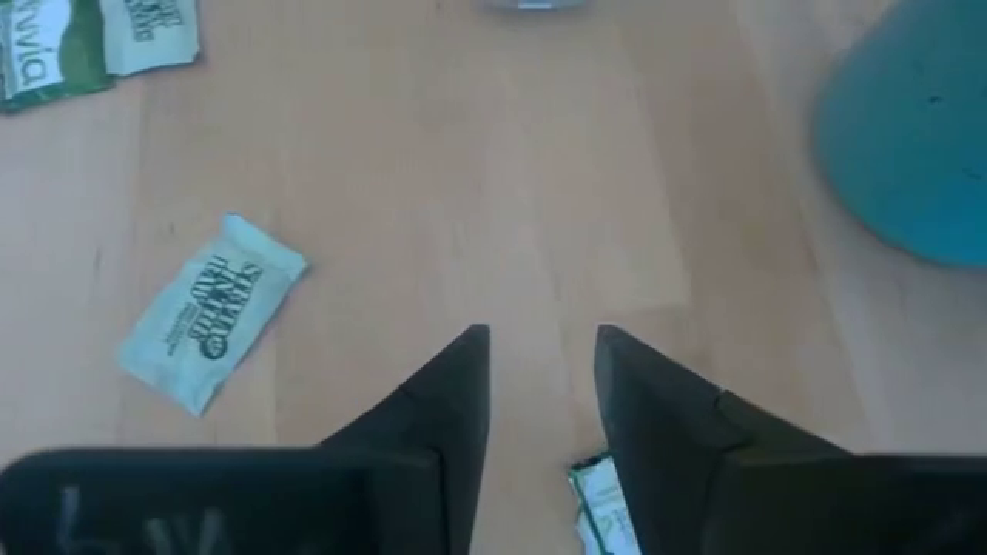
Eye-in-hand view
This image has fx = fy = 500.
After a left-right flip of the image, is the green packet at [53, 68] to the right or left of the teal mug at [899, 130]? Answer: right
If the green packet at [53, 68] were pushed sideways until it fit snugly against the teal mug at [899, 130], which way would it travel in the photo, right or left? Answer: right
